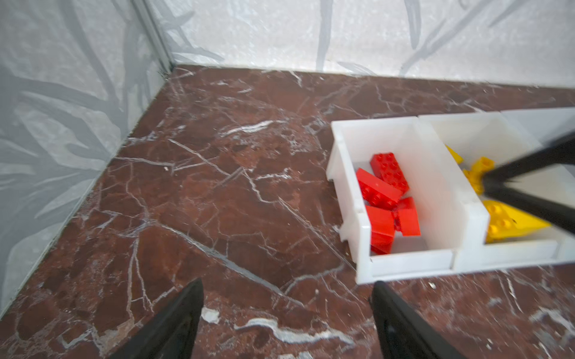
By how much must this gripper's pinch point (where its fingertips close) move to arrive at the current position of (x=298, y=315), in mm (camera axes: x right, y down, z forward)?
(13, 92, 131)

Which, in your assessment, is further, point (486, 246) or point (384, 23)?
point (384, 23)

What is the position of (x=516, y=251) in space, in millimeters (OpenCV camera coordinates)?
(251, 75, 220)

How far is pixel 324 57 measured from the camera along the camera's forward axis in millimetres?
494

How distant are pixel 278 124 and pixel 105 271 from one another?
321 millimetres

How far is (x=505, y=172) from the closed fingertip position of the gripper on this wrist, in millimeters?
153

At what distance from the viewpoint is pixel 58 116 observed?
316 mm

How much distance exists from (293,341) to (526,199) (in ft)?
0.727

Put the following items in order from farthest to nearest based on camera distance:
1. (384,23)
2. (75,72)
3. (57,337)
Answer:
(384,23) → (75,72) → (57,337)

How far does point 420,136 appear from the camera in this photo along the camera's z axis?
0.262m

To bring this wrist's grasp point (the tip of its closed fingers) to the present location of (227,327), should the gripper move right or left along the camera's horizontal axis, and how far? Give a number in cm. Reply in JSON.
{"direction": "left", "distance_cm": 6.3}

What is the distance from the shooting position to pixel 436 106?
415mm

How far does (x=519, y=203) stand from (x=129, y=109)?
602 mm

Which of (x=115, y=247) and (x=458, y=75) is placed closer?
(x=115, y=247)

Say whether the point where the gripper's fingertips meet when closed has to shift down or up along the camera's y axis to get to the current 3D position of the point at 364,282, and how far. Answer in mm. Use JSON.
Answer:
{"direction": "down", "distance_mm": 52}

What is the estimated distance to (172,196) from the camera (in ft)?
0.991

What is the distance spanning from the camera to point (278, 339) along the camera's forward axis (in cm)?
21.3

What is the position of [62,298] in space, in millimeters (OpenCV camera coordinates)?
(-258, 130, 232)

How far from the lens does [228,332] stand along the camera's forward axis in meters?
0.216

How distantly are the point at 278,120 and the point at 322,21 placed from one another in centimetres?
23.7

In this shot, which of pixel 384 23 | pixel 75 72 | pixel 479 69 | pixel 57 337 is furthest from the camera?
pixel 479 69

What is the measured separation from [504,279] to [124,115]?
0.680 m

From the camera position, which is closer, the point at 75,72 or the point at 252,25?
the point at 75,72

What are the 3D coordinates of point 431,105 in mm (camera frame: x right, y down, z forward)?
(299, -141, 418)

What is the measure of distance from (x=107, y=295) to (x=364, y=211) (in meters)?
0.303

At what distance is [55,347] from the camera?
0.685 ft

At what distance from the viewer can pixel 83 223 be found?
0.919 ft
